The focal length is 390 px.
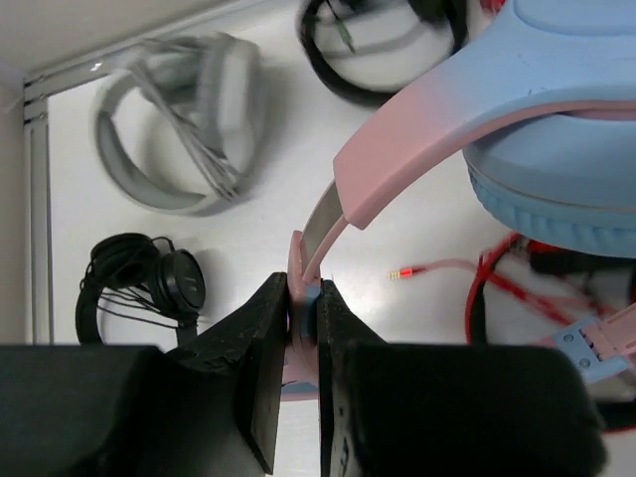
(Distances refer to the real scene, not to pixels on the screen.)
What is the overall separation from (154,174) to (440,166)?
32.8 cm

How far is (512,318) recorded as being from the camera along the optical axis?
344 millimetres

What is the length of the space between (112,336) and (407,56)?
45.6cm

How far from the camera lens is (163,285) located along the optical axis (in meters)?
0.376

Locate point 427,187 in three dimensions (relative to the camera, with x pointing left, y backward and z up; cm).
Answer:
(-10.6, -37.8, 5.3)

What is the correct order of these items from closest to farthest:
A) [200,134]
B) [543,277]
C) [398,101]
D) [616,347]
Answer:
[398,101]
[616,347]
[543,277]
[200,134]

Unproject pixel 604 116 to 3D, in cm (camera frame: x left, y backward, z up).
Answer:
(-5.7, -7.6, 2.5)

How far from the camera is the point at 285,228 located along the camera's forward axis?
16.35 inches

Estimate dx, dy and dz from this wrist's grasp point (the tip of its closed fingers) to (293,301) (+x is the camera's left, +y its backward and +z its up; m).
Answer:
(0.002, 0.026, -0.002)

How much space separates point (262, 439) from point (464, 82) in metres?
0.093

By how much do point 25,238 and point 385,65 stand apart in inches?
21.05

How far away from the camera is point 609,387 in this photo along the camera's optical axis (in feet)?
1.031

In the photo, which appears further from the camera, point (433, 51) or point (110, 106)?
point (110, 106)

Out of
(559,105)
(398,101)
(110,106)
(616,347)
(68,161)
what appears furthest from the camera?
(68,161)

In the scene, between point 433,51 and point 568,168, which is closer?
point 568,168

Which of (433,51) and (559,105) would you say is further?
(433,51)

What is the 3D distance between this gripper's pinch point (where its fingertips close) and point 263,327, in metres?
0.055

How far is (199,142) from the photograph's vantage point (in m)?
0.378

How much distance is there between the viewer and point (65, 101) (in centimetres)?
52.9

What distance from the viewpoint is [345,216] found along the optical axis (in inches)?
3.94

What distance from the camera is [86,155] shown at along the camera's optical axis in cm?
50.6

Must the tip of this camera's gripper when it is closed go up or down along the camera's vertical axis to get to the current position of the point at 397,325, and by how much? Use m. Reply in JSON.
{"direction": "down", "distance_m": 0.063}

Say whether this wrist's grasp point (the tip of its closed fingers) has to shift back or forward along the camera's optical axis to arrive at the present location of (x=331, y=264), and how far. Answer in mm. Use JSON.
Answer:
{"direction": "forward", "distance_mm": 247}

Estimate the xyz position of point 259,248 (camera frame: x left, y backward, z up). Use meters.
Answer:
(0.063, -0.421, -0.007)

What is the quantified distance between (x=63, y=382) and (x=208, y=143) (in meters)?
0.367

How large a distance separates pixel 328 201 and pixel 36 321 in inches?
22.07

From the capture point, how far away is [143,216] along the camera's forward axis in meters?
0.468
